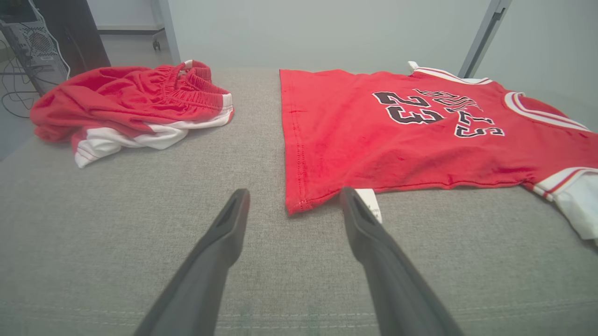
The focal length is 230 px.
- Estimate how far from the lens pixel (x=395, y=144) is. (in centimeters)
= 22.7
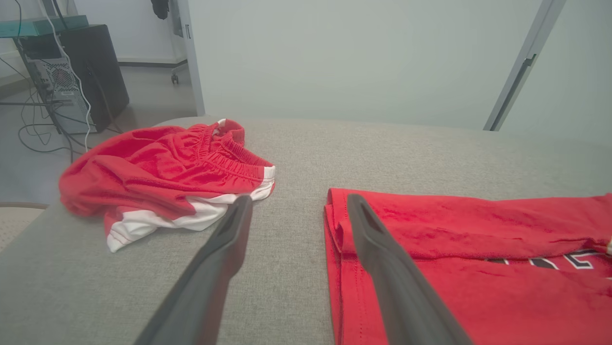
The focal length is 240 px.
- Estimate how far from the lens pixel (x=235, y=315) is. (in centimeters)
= 18.0
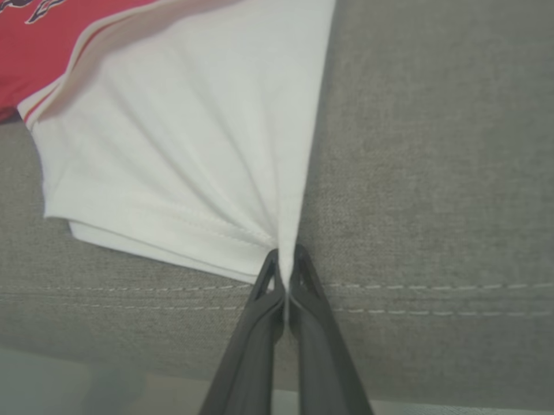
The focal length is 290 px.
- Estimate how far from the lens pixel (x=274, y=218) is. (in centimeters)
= 9.1
